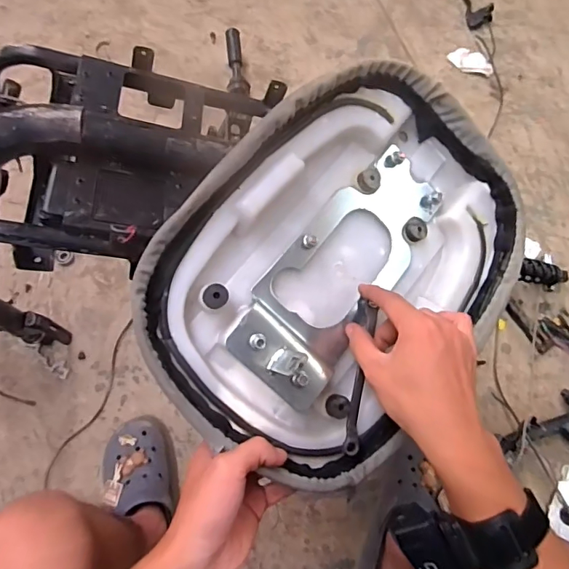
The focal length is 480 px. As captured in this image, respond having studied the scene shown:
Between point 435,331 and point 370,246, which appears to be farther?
point 370,246

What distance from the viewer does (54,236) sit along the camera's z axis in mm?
392

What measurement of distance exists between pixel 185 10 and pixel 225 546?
4.365 ft

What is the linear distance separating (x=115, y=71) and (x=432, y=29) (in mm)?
1099

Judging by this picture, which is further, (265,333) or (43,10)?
(43,10)

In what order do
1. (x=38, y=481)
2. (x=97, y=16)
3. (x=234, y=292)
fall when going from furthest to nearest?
(x=97, y=16), (x=38, y=481), (x=234, y=292)

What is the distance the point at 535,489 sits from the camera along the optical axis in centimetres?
83.6

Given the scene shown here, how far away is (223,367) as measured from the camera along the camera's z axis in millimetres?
411

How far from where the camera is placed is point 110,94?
0.46 m

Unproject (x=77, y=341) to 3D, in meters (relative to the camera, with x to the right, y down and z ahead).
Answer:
(-0.388, 0.107, 0.902)

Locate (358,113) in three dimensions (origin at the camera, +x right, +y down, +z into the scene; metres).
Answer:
(0.066, -0.153, 0.430)

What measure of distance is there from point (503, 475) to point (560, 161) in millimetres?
1020

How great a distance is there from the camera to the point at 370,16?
1.32 meters

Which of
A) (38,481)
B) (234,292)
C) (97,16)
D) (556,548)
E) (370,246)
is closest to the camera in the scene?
(556,548)

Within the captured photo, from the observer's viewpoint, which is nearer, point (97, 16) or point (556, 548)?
point (556, 548)

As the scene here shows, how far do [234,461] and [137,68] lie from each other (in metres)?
0.38

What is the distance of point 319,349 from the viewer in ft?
1.42

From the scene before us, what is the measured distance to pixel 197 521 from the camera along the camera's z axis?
1.092 feet

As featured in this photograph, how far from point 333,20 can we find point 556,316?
0.95 m

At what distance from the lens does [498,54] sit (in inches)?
49.37

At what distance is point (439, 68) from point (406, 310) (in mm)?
1076

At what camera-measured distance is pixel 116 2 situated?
1.28 m

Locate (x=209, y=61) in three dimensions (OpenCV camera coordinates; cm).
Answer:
(-18.9, -56.6, 122.3)
